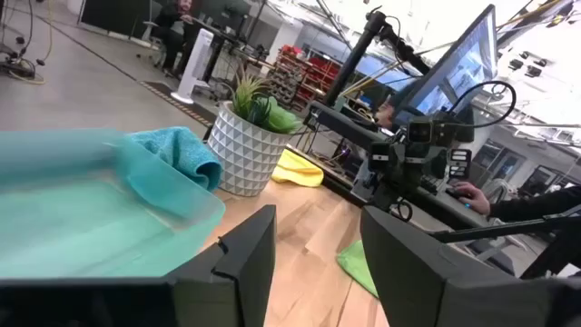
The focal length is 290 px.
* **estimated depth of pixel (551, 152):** 368.7 cm
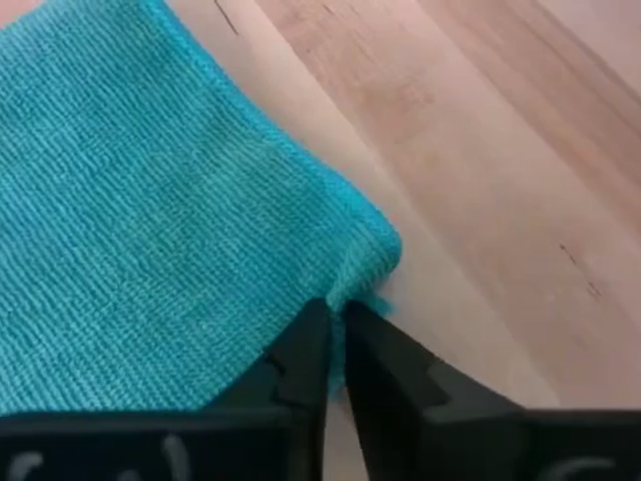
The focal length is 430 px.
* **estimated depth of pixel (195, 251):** 11.6 cm
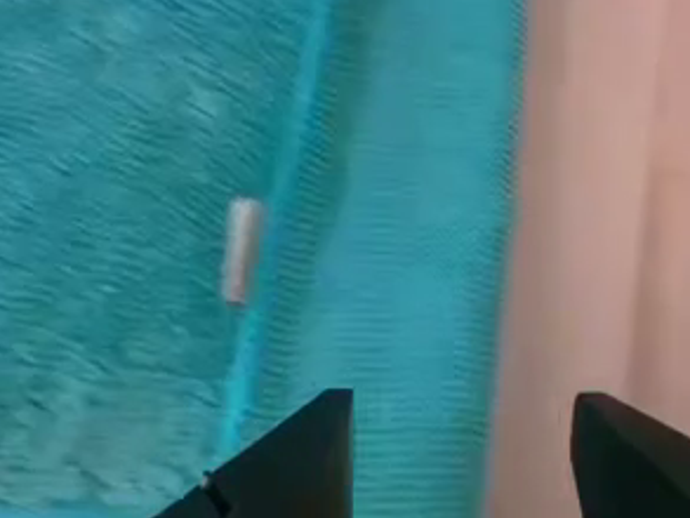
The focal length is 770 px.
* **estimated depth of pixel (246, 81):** 15.8 cm
